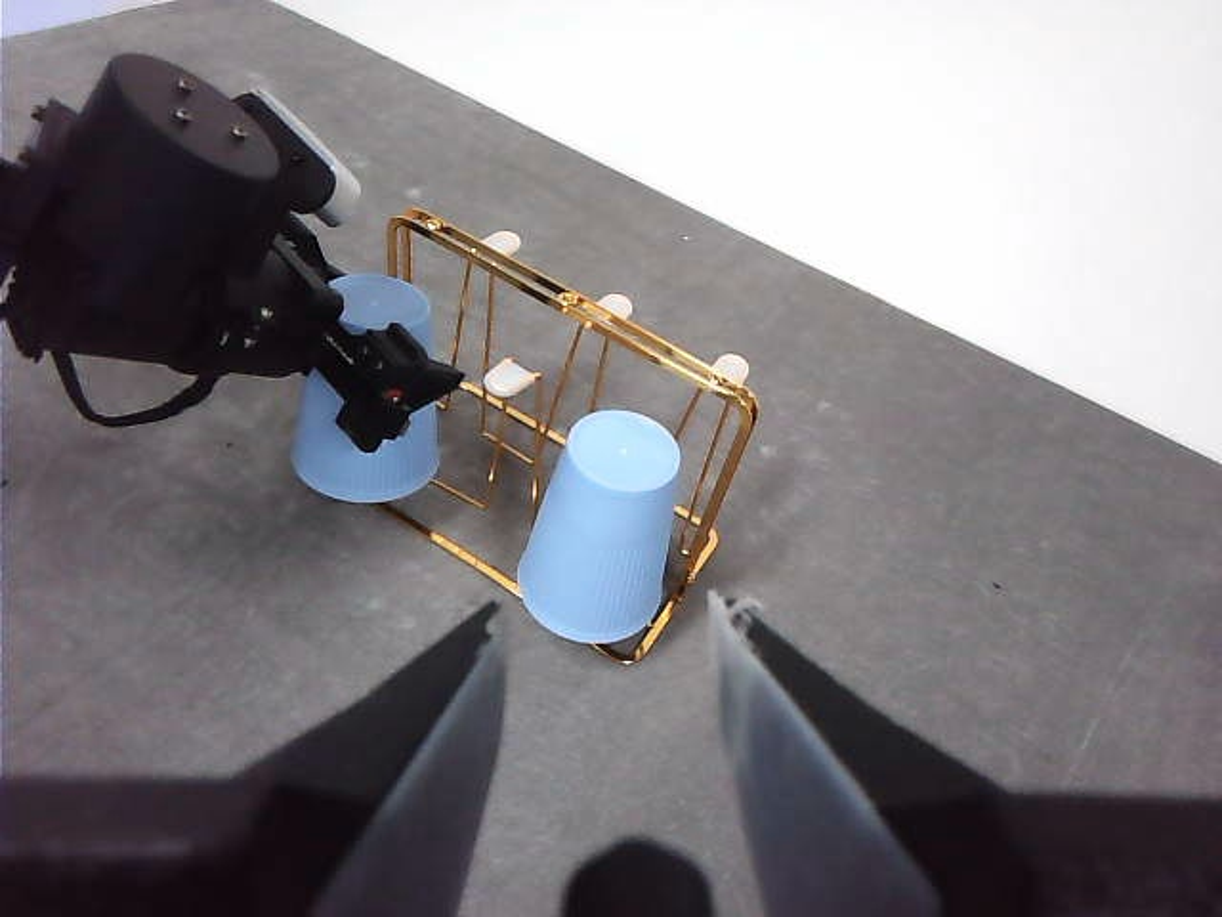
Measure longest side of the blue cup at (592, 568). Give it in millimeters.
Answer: 126mm
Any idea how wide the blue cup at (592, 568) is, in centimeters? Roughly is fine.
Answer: 7cm
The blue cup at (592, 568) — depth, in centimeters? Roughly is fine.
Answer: 42cm
